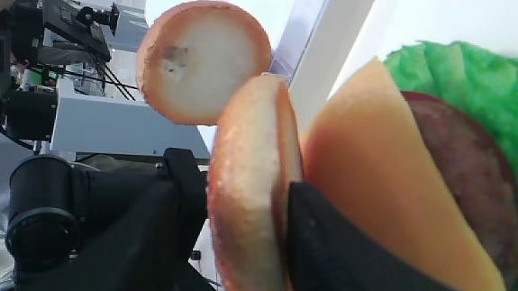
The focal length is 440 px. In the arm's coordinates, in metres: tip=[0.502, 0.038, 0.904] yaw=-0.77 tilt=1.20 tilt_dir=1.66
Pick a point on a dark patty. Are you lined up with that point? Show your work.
Dark patty: pixel (465, 152)
Going straight down, the gripper lands at: (394, 217)
Gap right in the image: about 0.023 m
Gap up in the image: about 0.019 m
Image right, in the arm's axes = (cos(yaw), sin(yaw)) = (cos(-0.77), sin(-0.77)) = (0.718, -0.696)
Image up, in the arm's axes = (-sin(yaw), cos(yaw)) = (0.696, 0.718)
Move = gap right * image right + gap up * image up = 0.023 * (0.718, -0.696) + 0.019 * (0.696, 0.718) = (0.030, -0.002) m
Goal = tip + move = (0.502, 0.038) + (0.030, -0.002) = (0.532, 0.036) m
Distance to move = sqrt(0.030^2 + (-0.002)^2) = 0.030 m
Lined up (within 0.02 m)? 0.030 >= 0.02, so no
